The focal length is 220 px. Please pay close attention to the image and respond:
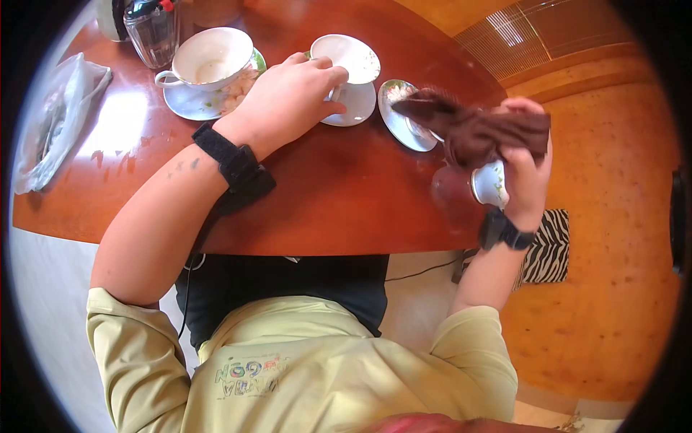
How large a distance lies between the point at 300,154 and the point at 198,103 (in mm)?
165

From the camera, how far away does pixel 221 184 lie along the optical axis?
173 millimetres

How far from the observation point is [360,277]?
539 mm

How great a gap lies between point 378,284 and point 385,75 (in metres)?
0.510

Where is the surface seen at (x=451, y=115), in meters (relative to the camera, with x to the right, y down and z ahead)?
(0.115, -0.117, 0.206)

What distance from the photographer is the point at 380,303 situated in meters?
0.562

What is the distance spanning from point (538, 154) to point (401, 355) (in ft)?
1.017

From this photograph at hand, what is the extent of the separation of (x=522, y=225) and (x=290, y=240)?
0.313m

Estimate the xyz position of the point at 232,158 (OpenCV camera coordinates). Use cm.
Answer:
(-10.0, -5.5, 16.9)

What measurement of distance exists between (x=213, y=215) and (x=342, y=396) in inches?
9.97

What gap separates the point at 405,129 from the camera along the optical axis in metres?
0.356

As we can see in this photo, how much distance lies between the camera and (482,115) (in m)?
0.179

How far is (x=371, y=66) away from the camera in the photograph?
27.3cm

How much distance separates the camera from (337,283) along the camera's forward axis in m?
0.490

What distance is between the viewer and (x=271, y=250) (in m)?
0.263

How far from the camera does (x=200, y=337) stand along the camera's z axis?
31.1 centimetres

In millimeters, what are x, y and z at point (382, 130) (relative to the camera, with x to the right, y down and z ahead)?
(60, -160, 362)

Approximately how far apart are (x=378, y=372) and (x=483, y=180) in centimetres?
44.0
